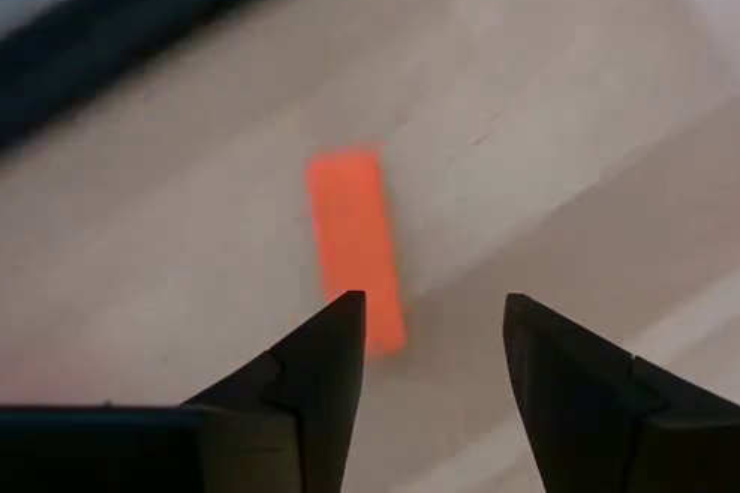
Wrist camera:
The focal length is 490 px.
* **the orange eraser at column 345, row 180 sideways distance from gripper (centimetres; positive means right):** -2.3
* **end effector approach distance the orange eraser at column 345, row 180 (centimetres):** 4.3
